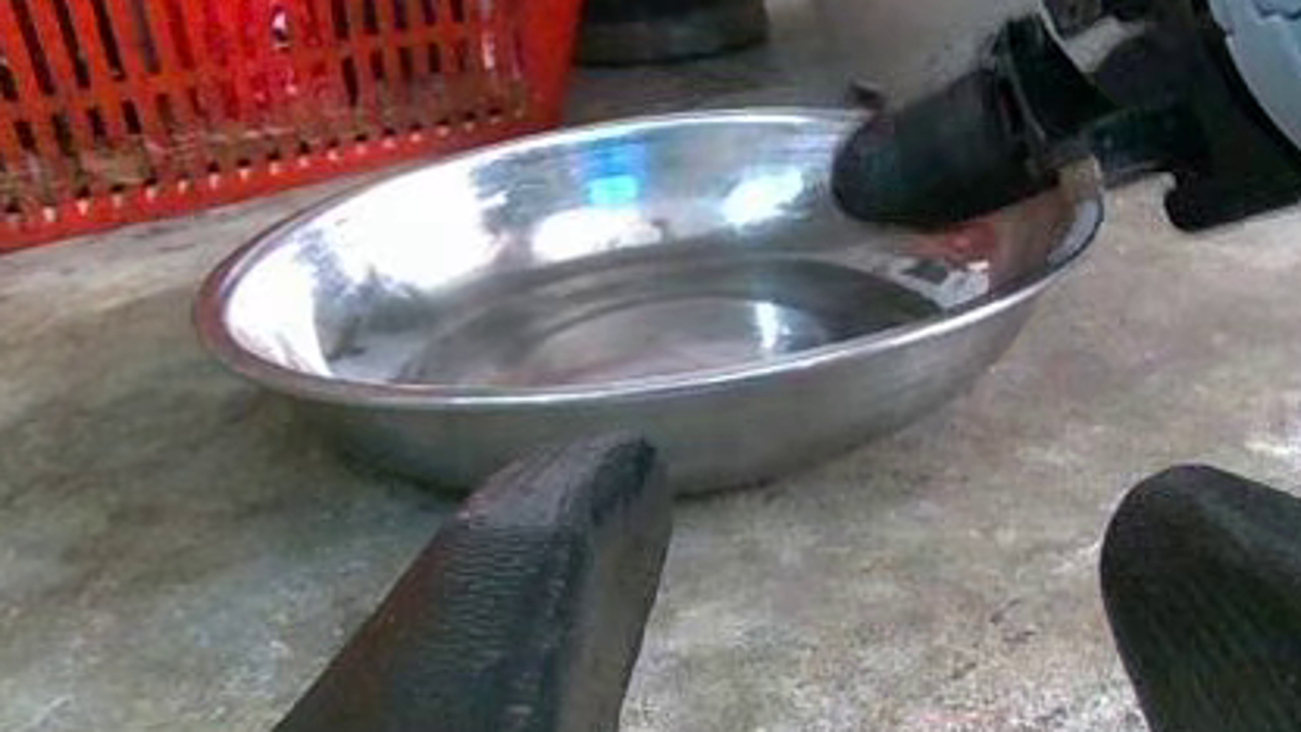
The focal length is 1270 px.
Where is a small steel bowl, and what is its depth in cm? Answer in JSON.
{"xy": [658, 276], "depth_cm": 29.2}
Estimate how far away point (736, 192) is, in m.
0.300
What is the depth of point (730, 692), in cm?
15.9
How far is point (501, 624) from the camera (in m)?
0.069
